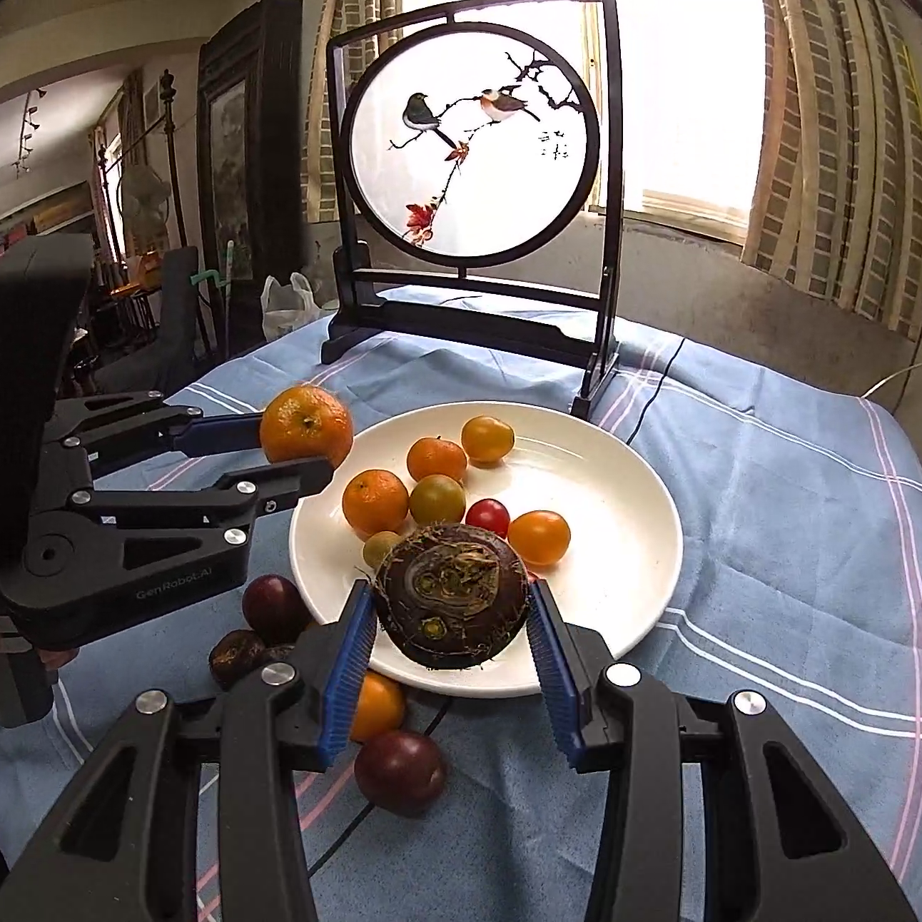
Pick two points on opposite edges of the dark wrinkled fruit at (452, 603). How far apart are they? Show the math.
Real span ~ 4.0 cm
Edge pixels: (446, 524), (457, 667)
Span in the image = sqrt((457 - 446)**2 + (667 - 524)**2) = 143 px
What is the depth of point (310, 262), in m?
1.54
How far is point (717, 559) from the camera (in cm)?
27.5
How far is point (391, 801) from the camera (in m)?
0.15
